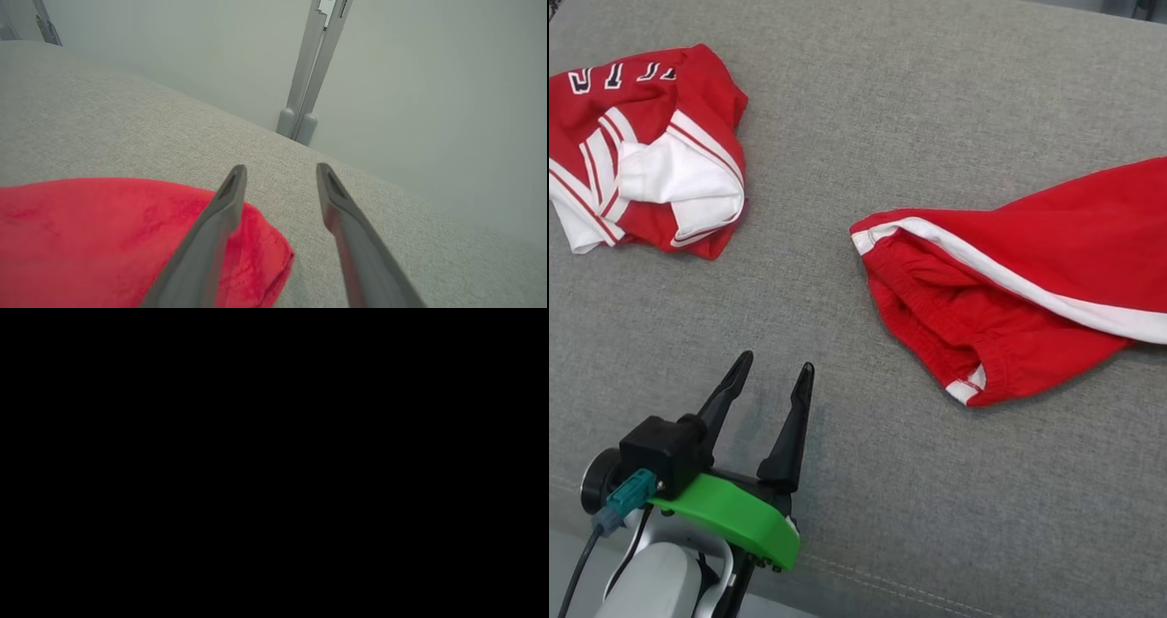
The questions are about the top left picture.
### What distance is the spot at pixel <266, 123> from the camera at?
Approximately 630mm.

### Let me know the depth of the grey metal post at <308, 73>.
It's about 503mm away.

### Compute the norm of the vector from the spot at pixel <311, 212> to the grey metal post at <308, 73>.
Estimated: 394mm.

### How far does the spot at pixel <311, 212> lie from the point of view of this shot?
199mm, roughly.

